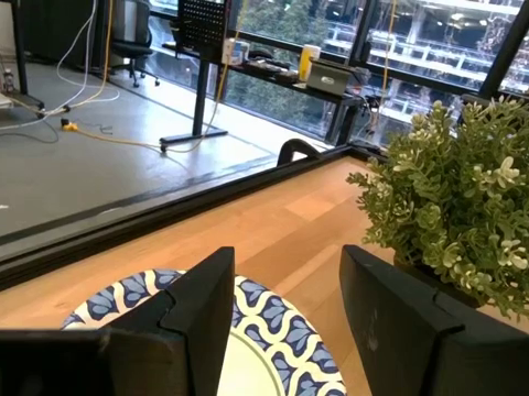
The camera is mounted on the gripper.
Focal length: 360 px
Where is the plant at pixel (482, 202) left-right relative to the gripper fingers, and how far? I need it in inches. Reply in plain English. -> With respect to the gripper tips, the lateral displacement of the plant at pixel (482, 202) is 6 inches right.
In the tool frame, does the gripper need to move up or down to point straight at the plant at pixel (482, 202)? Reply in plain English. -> In the gripper frame, pointing straight at the plant at pixel (482, 202) requires the gripper to move down.
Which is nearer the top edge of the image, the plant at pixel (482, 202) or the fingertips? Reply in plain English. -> The plant at pixel (482, 202) is closer to the top edge than the fingertips.
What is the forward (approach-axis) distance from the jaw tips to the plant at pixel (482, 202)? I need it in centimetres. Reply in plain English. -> For the fingertips to be even with the plant at pixel (482, 202), the arm must advance 13 centimetres.
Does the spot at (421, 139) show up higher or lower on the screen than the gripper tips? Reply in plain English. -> The spot at (421, 139) is higher in the photo.
